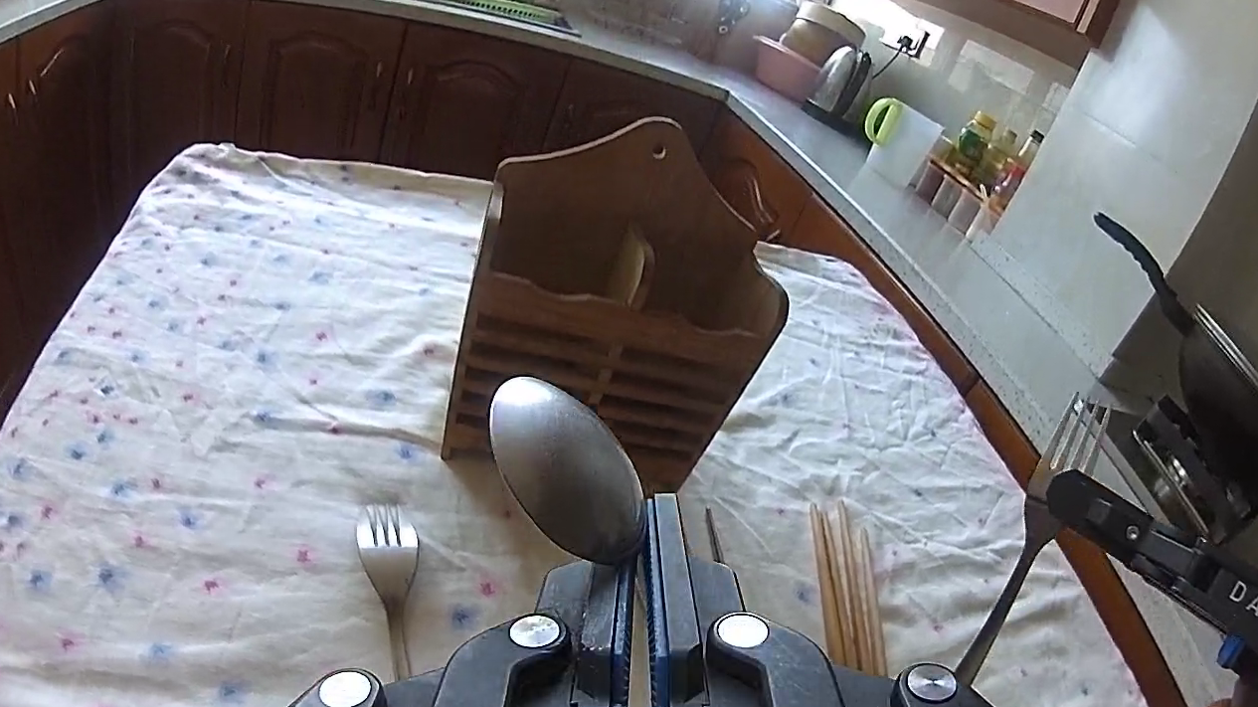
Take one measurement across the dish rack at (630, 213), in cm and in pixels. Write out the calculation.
Actual size ~ 14.4 cm
Edge pixels: (475, 273), (781, 329)
Apparent size = sqrt((781 - 475)**2 + (329 - 273)**2) = 311 px
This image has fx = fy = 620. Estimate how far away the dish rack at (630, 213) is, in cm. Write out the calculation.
Distance = focal length * actual size / apparent size = 620 * 14.4 / 311 = 28.7 cm
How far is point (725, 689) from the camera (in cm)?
6.9
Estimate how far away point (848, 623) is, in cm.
31.5
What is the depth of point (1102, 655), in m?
0.35
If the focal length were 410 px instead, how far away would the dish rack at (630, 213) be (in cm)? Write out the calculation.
Distance = focal length * actual size / apparent size = 410 * 14.4 / 311 = 19.0 cm
